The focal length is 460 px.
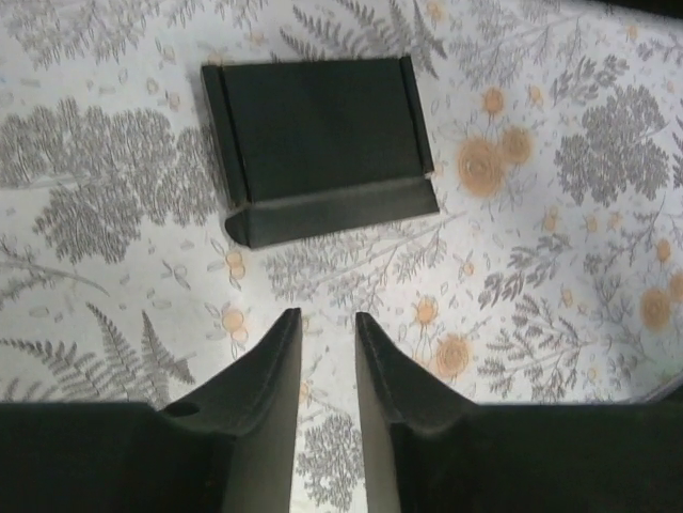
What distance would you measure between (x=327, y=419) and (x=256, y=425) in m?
0.24

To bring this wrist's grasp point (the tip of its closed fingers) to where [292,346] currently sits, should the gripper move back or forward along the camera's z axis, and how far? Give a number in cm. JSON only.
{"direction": "back", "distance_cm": 3.6}

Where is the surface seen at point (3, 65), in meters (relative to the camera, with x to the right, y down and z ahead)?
(-0.176, -0.099, 0.236)

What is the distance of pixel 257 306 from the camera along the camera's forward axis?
0.907 ft

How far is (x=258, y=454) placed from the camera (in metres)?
0.06

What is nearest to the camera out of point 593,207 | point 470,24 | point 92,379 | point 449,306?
point 92,379

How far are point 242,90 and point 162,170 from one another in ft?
0.21

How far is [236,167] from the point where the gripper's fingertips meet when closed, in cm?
13.5

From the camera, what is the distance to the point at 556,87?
1.263ft

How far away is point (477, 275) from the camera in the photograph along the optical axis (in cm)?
34.0

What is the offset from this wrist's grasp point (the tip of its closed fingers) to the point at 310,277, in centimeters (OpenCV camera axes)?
(-1.7, -0.7, 14.2)

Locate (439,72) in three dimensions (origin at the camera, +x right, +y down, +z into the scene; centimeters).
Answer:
(7.2, -13.6, 34.1)

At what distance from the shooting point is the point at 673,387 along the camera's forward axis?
0.41 metres

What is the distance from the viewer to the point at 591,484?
0.03 meters

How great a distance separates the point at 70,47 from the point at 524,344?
0.36m

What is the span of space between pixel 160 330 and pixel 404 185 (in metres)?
0.17

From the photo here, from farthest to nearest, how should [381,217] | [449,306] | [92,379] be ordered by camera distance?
[449,306], [381,217], [92,379]

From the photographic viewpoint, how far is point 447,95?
0.34 metres

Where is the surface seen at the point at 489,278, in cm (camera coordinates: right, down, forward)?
(11.0, 1.6, 34.3)

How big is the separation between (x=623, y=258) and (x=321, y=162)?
0.30 m

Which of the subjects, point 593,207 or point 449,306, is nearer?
point 449,306

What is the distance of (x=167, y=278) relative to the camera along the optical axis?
258 millimetres

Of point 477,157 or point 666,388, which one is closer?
point 477,157

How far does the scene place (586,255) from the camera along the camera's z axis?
0.38 metres

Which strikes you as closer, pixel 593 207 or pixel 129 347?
pixel 129 347

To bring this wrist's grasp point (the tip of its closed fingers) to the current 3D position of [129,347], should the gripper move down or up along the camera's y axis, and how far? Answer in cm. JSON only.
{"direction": "down", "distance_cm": 3.0}

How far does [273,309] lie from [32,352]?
12.8cm
